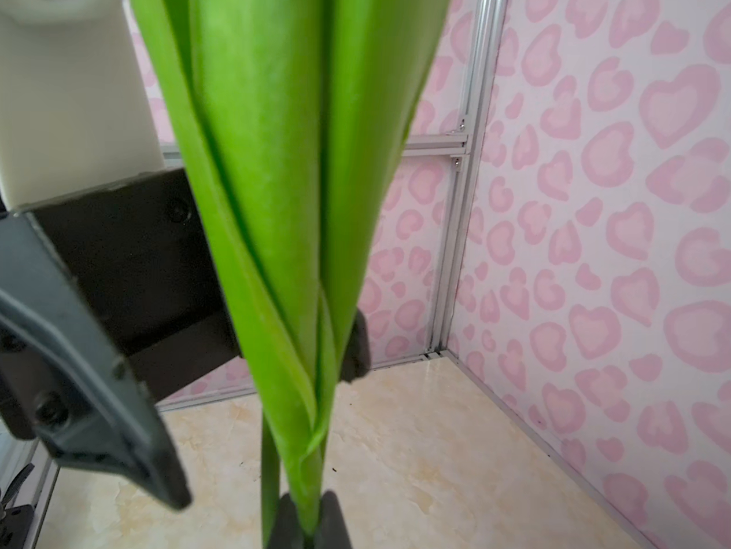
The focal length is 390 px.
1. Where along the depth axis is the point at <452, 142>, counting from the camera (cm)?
72.3 centimeters
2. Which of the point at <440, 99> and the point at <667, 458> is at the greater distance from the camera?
the point at <440, 99>
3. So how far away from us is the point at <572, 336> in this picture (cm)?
61.8 centimeters
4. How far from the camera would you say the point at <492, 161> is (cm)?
72.9 centimeters
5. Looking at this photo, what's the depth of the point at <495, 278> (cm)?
74.8 centimeters
